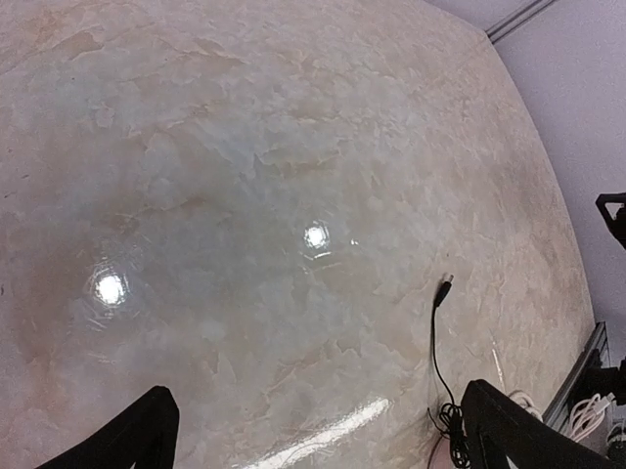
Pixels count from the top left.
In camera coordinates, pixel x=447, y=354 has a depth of 29.7 cm.
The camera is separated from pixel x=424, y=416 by 26.6 cm.
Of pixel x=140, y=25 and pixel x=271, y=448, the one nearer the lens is pixel x=271, y=448.
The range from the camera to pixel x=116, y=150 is 20.0 cm.
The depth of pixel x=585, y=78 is 52.8 cm.
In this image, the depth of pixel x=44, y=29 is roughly 18.4 cm.
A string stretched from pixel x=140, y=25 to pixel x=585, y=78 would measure 80.6 cm.
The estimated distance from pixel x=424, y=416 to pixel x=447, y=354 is 6.4 cm.
